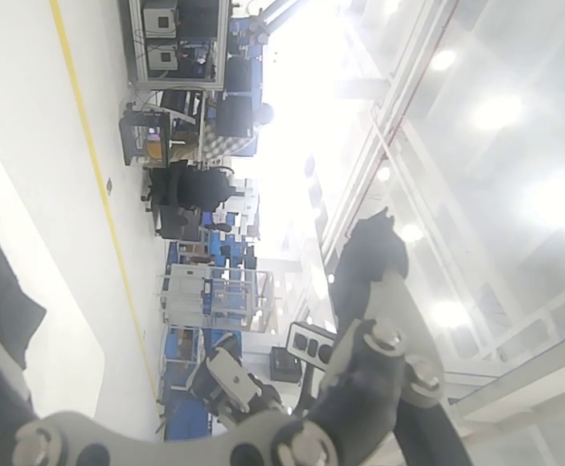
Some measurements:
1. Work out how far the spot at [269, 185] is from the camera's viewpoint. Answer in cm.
Approx. 949.9 cm.
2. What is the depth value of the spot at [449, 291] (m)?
Approx. 8.822 m.
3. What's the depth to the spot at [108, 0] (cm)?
Approx. 233.7 cm.
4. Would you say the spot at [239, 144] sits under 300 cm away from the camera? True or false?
False.
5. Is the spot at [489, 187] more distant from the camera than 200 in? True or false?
True.
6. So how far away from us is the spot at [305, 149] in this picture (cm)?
Approx. 948.1 cm.
